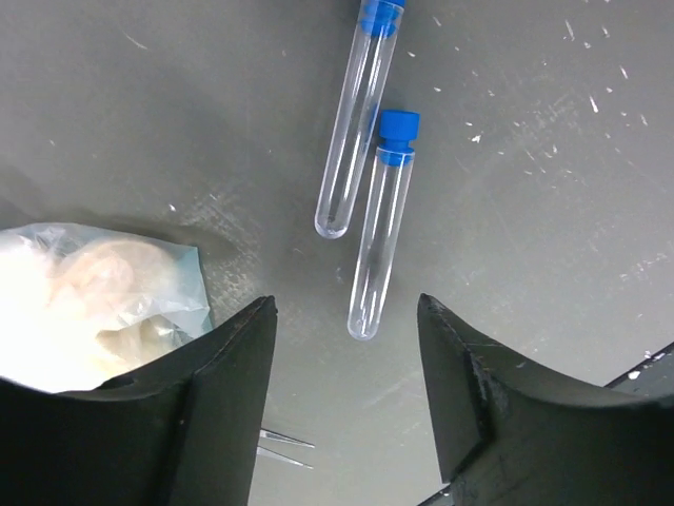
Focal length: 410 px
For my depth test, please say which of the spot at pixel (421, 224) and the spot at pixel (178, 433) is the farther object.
the spot at pixel (421, 224)

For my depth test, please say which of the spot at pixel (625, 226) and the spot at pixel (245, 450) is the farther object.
the spot at pixel (625, 226)

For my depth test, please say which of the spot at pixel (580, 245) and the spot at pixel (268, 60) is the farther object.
the spot at pixel (580, 245)

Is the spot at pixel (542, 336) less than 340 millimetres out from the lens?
yes

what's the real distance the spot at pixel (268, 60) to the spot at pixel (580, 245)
135 millimetres

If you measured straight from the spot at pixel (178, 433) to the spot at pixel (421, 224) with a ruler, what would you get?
113 millimetres

